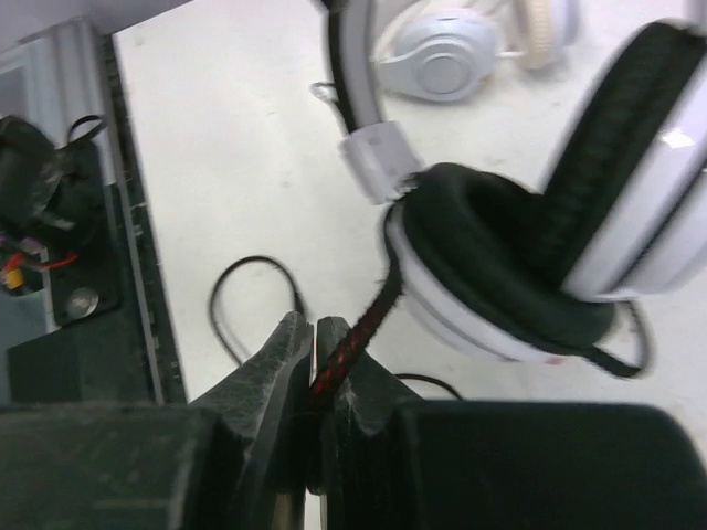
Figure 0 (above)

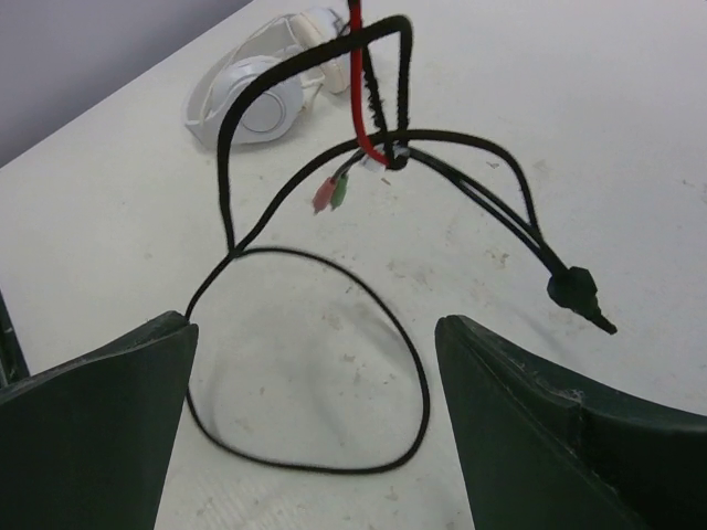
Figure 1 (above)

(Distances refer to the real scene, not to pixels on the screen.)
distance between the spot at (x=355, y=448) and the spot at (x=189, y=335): 0.20 m.
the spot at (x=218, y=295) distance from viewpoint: 0.40 m.
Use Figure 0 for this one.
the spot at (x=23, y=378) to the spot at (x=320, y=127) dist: 0.37 m.
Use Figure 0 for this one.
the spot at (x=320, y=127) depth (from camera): 0.48 m.
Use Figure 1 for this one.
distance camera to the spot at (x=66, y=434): 0.07 m.
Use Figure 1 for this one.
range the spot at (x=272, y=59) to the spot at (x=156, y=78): 0.24 m.
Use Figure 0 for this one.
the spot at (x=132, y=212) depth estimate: 0.48 m.
